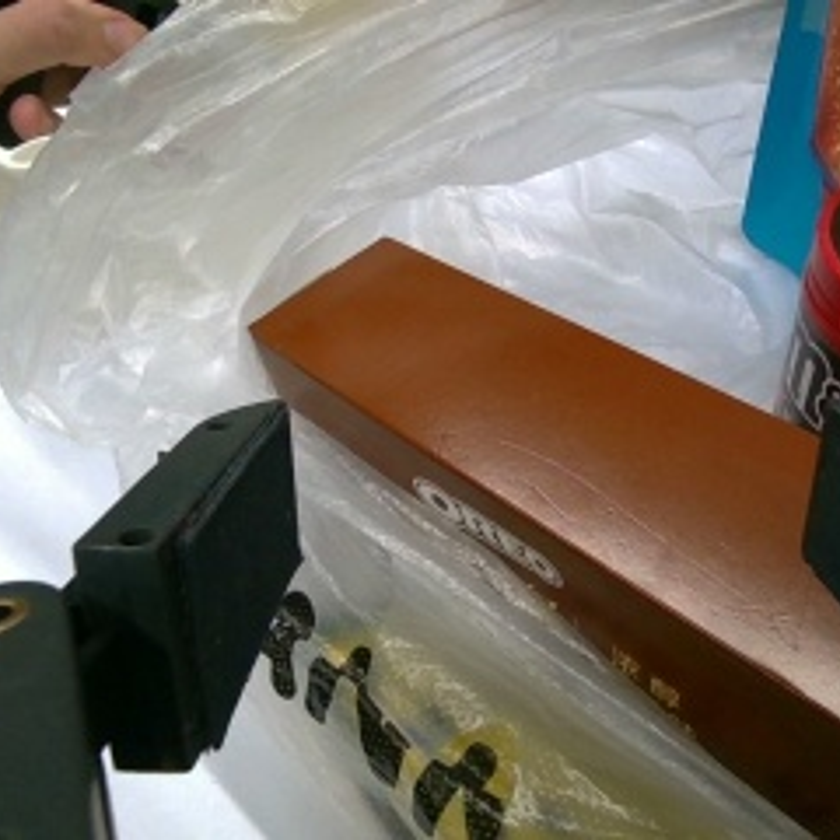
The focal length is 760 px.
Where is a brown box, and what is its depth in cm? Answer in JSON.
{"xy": [568, 509], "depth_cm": 13.7}
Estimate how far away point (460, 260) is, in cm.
27.6
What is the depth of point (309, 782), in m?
0.164
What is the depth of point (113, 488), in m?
0.229
